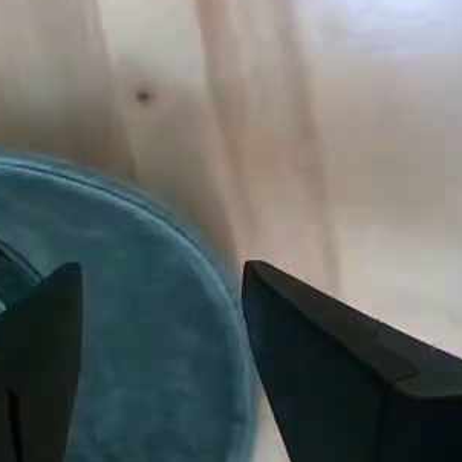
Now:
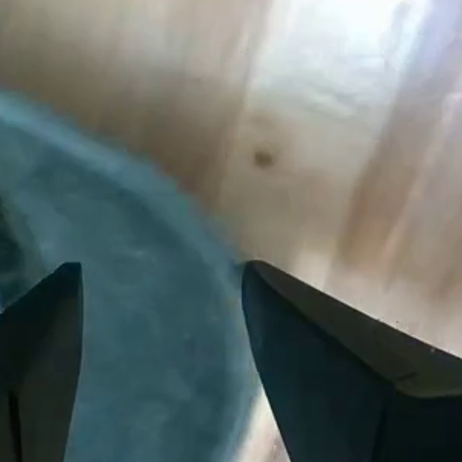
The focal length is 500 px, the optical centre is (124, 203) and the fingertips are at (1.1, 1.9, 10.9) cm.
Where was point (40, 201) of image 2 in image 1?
[10, 224]
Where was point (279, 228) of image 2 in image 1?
[181, 145]
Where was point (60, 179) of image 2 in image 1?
[4, 198]
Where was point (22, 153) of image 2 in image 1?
out of view
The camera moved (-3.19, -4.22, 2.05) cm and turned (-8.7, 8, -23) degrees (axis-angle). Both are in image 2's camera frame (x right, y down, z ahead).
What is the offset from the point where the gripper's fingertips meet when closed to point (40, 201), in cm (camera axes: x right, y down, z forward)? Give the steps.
In image 1: (10, 224)
Lens distortion: small
With the camera's turn undone = (10, 224) rotated by (8.7, -8, 23) degrees = (-50, 86)
Parallax in y = 86 − 201 = -115 px
Pixels from centre = 86 − 203 = -117 px
Depth = (focal length × move down − pixels from centre × move ahead) / parallax = (500 × (-4.22) − (-117) × 2.05) / (-115) = (-2110 − (-239.85)) / (-115) = -1870.15 / (-115) = 16.3 cm
Right of the camera = (x − centre x) × depth / focal length = (40 − 124) × 16.3 / 500 = -2.7 cm
Down from the camera = (y − centre y) × depth / focal length = (201 − 203) × 16.3 / 500 = -0.1 cm
Offset = (right, down, depth) − fingertips = (-2.7, -0.1, 16.3) − (1.1, 1.9, 10.9) = (-3.8, -2.0, 5.4) cm
Would closing now pinch that exact spot? no
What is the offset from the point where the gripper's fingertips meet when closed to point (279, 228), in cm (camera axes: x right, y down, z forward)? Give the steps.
In image 1: (181, 145)
Lens distortion: small
With the camera's turn undone = (181, 145) rotated by (8.7, -8, 23) degrees = (147, 83)
Parallax in y = 83 − 228 = -145 px
Pixels from centre = 83 − 203 = -120 px
Depth = (focal length × move down − pixels from centre × move ahead) / parallax = (500 × (-4.22) − (-120) × 2.05) / (-145) = (-2110 − (-246)) / (-145) = -1864 / (-145) = 12.9 cm
Right of the camera = (x − centre x) × depth / focal length = (279 − 124) × 12.9 / 500 = 4.0 cm
Down from the camera = (y − centre y) × depth / focal length = (228 − 203) × 12.9 / 500 = 0.6 cm
Offset = (right, down, depth) − fingertips = (4.0, 0.6, 12.9) − (1.1, 1.9, 10.9) = (2.9, -1.3, 2.0) cm
Would closing now pinch that exact spot? no
